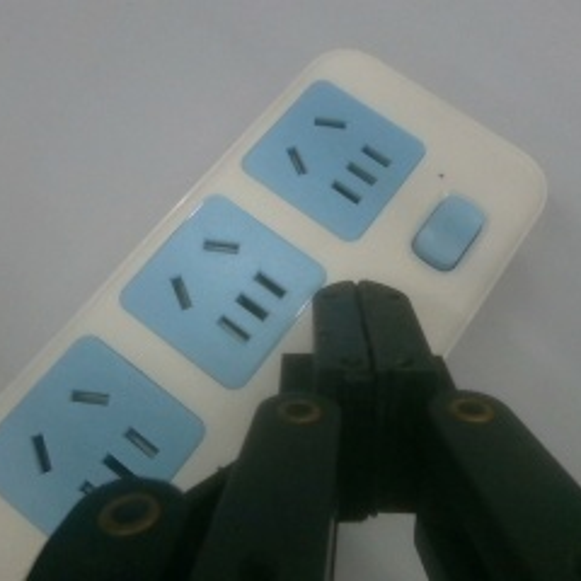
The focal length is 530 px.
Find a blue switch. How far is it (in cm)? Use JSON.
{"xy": [446, 236], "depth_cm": 11.5}
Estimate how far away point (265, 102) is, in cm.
16.6
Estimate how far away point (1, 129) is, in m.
0.16
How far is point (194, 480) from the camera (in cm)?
9.9
